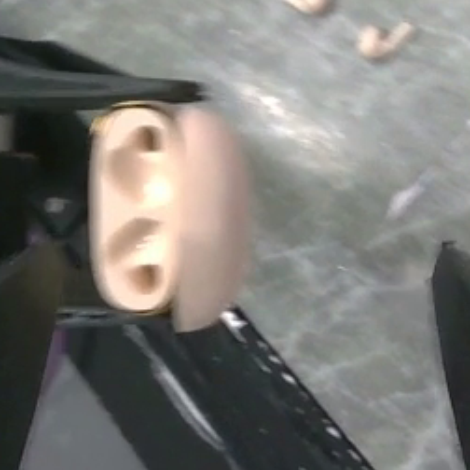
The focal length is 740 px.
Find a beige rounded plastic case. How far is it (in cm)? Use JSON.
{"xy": [170, 207], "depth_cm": 17.6}
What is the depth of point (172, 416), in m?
0.451
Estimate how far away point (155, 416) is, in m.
0.457
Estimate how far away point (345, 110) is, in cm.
41.3
